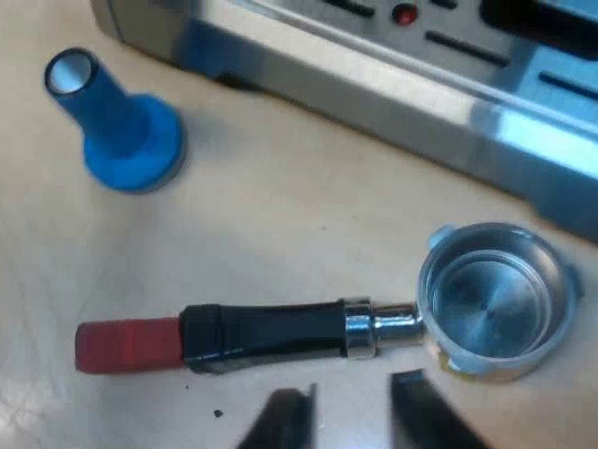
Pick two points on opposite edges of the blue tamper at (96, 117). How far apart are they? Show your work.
Physical size ≈ 7.3 cm
Edges: (45, 84), (176, 171)
Apparent size = √((176 - 45)² + (171 - 84)²) = 157 px
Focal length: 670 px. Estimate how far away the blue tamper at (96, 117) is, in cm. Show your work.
Distance from the camera = focal length · physical size / apparent size = 670 · 7.3 / 157 = 31.2 cm
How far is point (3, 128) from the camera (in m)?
0.36
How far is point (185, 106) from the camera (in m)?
0.35
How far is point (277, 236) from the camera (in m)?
0.32
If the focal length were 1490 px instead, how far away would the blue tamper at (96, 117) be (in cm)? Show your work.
Distance from the camera = focal length · physical size / apparent size = 1490 · 7.3 / 157 = 69.3 cm
